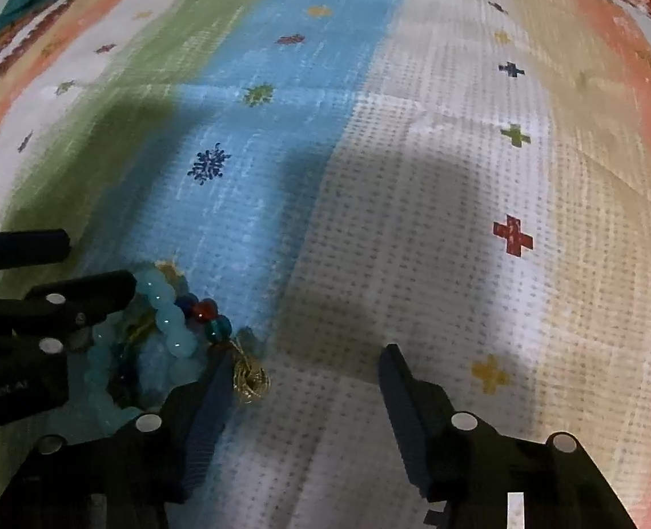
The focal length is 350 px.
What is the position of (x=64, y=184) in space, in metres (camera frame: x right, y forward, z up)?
(-0.158, 0.166, 0.050)

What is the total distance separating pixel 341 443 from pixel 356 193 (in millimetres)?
98

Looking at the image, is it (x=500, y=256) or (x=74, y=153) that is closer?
(x=500, y=256)

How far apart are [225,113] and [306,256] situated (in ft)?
0.33

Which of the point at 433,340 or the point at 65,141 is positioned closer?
the point at 433,340

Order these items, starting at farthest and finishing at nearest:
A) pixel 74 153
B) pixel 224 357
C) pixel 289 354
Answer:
pixel 74 153, pixel 289 354, pixel 224 357

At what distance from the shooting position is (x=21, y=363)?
0.194 ft

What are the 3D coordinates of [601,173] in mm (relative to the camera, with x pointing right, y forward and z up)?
(148, 140, 49)

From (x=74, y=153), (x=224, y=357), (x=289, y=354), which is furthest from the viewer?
(x=74, y=153)

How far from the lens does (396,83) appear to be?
17.1cm

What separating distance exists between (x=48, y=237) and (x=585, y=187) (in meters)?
0.26

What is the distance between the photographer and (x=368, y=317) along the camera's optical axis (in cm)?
12.5

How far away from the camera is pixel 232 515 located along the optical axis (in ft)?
0.33

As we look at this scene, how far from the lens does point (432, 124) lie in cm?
15.7

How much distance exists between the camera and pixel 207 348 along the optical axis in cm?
12.7

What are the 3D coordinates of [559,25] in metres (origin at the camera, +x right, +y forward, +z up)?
(0.214, 0.208, 0.217)

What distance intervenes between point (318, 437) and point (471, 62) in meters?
0.22

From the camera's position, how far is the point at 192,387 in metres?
0.09

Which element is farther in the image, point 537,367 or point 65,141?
point 65,141

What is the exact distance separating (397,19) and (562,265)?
19.6 cm

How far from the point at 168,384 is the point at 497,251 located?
141 millimetres

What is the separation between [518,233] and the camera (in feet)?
0.43

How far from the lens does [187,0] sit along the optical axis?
9.75 inches
